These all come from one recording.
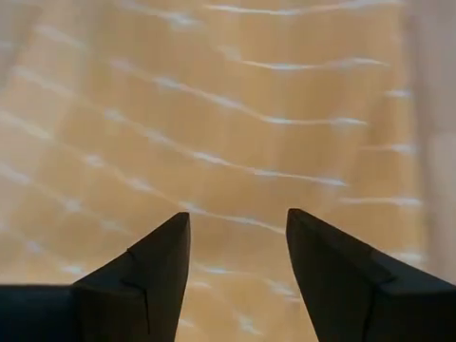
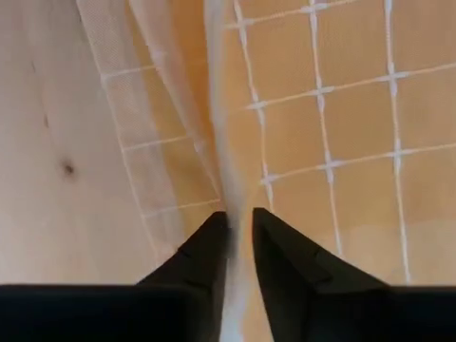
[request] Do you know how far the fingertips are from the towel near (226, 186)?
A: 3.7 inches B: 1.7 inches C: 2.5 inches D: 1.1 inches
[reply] B
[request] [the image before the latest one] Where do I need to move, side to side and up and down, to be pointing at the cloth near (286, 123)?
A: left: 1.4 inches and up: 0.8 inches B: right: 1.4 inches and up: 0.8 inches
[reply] B
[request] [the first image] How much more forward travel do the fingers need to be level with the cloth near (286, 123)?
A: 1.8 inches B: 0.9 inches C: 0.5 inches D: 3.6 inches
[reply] D
